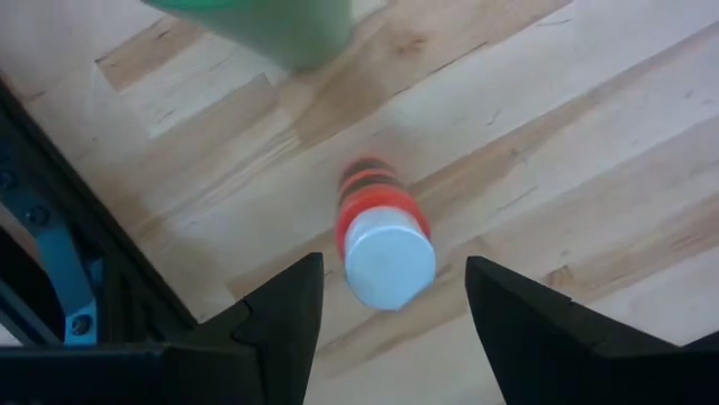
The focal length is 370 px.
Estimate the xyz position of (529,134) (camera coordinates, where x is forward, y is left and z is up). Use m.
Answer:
(0.196, -0.090, 0.039)

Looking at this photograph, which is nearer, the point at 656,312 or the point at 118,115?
the point at 118,115

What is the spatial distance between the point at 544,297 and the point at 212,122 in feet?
0.561

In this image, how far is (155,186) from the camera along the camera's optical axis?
0.195 metres

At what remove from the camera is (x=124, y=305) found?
0.585 feet

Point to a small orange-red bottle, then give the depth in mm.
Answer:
[382,239], 103 mm

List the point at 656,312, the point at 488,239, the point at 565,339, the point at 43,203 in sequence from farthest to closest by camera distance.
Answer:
the point at 656,312 → the point at 488,239 → the point at 43,203 → the point at 565,339

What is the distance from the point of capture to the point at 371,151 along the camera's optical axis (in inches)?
7.67

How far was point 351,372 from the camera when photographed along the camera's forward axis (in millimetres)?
240

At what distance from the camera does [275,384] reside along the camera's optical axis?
6.7 centimetres

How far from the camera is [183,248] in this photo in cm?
20.7

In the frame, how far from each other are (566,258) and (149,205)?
0.244m

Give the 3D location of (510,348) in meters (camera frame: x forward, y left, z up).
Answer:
(0.081, -0.033, -0.032)

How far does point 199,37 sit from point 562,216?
21.7 cm

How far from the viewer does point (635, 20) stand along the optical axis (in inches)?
7.10

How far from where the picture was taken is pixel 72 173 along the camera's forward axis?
0.188 m

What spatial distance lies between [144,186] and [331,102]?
0.111 meters

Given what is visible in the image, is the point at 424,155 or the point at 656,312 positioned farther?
the point at 656,312
